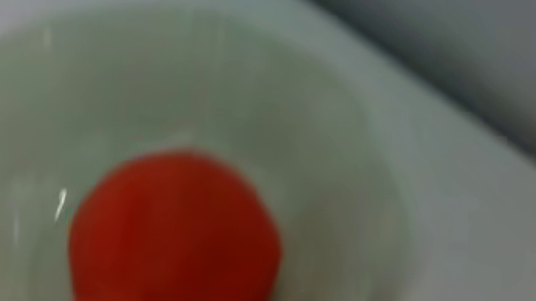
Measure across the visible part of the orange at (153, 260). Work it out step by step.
Actual size ~ 8.1 cm
Endpoints: (70, 262), (281, 258)
Size in the image = sqrt((281 - 70)**2 + (262 - 258)**2) = 211 px
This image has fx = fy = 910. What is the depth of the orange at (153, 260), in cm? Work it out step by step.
Depth = focal length * actual size / size in the image = 910 * 8.1 / 211 = 34.9 cm
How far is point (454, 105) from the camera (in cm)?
51.6
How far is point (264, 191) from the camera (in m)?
0.414
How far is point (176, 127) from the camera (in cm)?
43.9
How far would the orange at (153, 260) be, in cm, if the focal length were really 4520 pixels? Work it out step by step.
Depth = focal length * actual size / size in the image = 4520 * 8.1 / 211 = 173.5 cm
